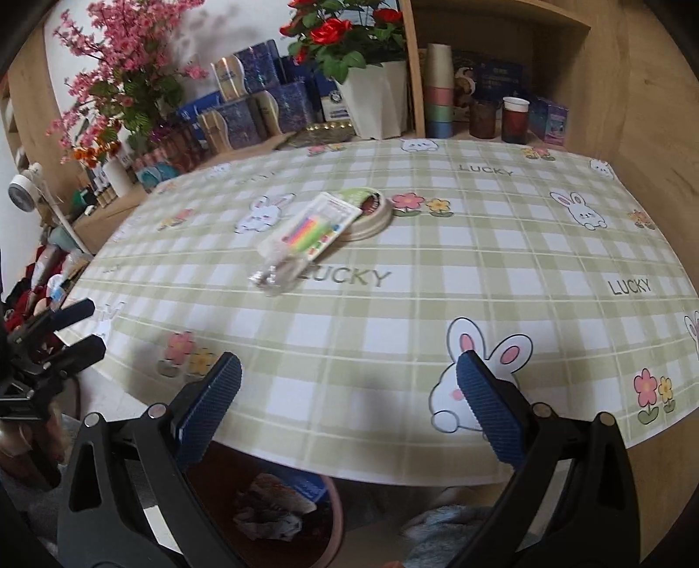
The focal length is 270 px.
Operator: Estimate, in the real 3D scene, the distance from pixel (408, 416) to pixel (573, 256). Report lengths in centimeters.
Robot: ~25 cm
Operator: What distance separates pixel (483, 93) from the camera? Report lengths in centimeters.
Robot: Approximately 57 cm.
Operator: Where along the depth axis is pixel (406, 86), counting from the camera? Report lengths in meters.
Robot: The depth is 0.48 m.
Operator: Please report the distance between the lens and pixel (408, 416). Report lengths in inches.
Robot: 6 in.
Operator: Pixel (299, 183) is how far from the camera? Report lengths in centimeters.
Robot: It's roughly 41 cm from the lens.
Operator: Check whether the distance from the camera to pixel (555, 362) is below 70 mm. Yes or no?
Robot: No.
